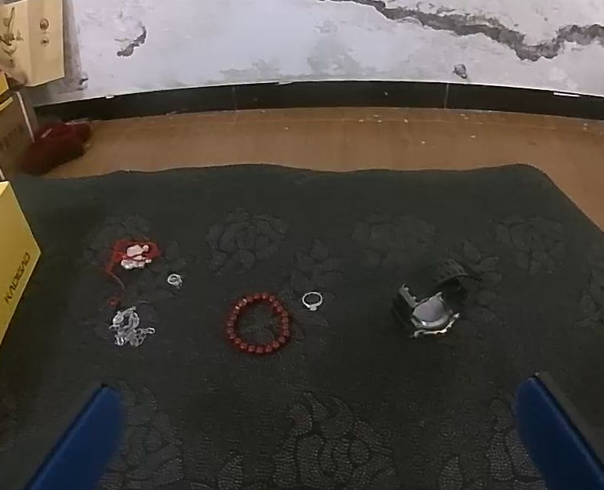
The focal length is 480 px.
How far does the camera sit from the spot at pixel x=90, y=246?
about 21.2 inches
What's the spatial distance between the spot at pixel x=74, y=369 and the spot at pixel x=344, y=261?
about 11.6 inches
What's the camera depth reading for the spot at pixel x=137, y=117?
about 71.5 inches
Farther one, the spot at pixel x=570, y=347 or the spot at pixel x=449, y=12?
the spot at pixel x=449, y=12
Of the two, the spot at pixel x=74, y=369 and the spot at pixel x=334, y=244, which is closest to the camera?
the spot at pixel x=74, y=369
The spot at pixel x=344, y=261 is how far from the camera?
about 19.6 inches
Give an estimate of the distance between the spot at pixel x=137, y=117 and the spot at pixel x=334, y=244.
about 61.5 inches
